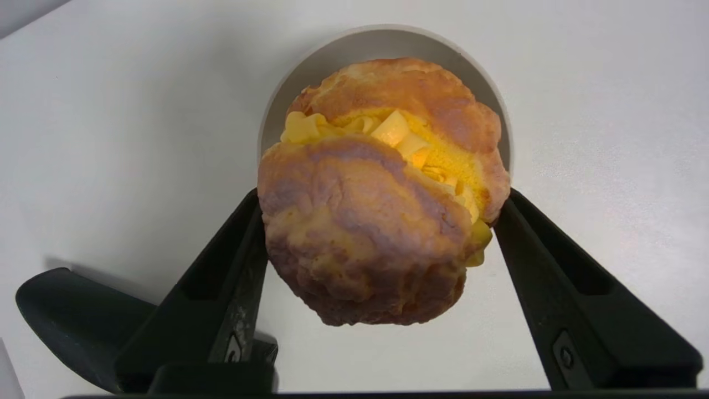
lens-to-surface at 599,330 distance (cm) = 6.9
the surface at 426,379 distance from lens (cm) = 22.6
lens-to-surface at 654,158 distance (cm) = 18.6
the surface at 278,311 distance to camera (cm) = 24.5
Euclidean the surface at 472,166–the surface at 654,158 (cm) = 15.7
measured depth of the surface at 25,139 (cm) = 28.1
